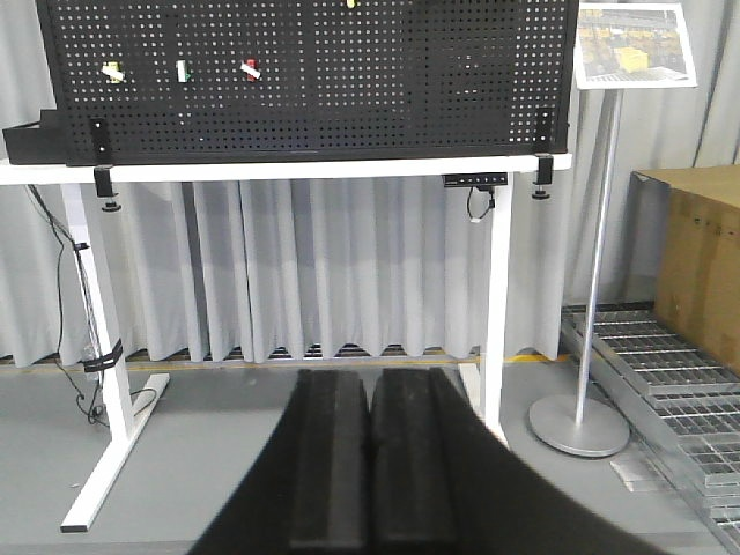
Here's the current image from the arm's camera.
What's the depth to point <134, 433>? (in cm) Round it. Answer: ~168 centimetres.
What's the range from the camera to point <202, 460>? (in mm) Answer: ~1584 millimetres.
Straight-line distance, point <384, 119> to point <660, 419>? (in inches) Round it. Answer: ~41 inches.
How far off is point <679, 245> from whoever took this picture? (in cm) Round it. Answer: ~178 centimetres.
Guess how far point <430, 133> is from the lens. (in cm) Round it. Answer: ~114 centimetres.
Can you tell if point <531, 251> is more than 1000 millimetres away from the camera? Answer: Yes.
